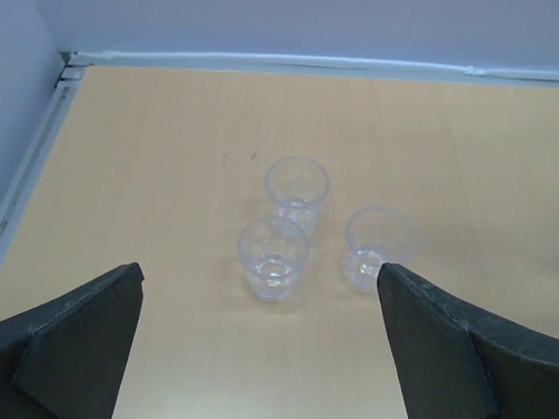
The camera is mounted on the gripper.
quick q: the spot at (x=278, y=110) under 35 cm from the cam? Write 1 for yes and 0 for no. 0
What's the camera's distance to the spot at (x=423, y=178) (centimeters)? 51.7 cm
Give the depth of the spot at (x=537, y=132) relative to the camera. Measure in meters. 0.566 m
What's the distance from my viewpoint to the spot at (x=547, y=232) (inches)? 18.8 in
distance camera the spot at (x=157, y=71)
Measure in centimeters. 61.6 cm
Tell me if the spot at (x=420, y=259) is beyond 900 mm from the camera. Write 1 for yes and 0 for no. 0
